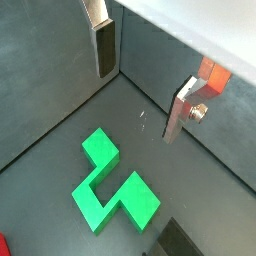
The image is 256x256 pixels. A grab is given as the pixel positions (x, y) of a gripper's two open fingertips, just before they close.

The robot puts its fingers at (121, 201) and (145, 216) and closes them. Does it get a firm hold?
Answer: No

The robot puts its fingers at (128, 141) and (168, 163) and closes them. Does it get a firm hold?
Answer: No

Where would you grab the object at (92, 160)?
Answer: [[79, 222], [102, 196]]

